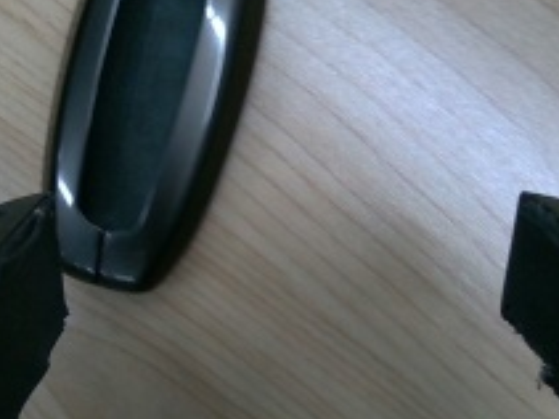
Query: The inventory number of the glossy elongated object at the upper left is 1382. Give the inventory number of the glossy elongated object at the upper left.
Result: Its inventory number is 1382.
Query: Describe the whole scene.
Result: A glossy, dark, elongated object with a rounded end and a recessed centre lies on a pale wood-grain surface at the upper left. Two black gripper fingers reach in from the left and right edges, and the rest of the surface is bare.
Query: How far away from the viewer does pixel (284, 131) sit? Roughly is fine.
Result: Depth: 13 cm.
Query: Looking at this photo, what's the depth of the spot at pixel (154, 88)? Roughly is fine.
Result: Maybe 12 cm.
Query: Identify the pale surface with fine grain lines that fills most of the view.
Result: It is a light wood or wood-effect surface, such as a tabletop.
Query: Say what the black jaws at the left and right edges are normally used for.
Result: Grasping and holding objects
